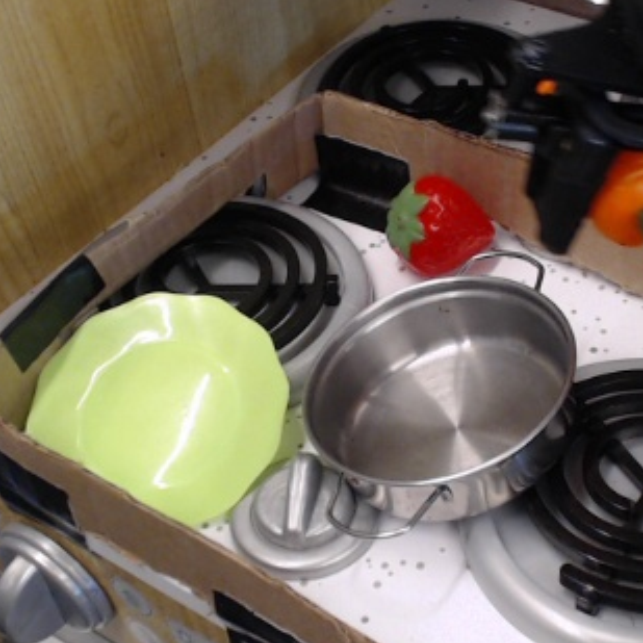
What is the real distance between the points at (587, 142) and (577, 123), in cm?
0.6
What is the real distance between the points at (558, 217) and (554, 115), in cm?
3.3
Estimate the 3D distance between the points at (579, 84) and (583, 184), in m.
0.03
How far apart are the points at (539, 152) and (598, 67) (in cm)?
4.7
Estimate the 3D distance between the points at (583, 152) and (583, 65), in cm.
2.5
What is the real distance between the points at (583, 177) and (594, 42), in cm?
3.7
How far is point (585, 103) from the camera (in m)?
0.35
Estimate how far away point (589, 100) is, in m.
0.34
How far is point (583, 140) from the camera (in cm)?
34.5
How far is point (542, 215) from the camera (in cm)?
37.2
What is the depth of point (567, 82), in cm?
34.9
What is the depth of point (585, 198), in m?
0.36
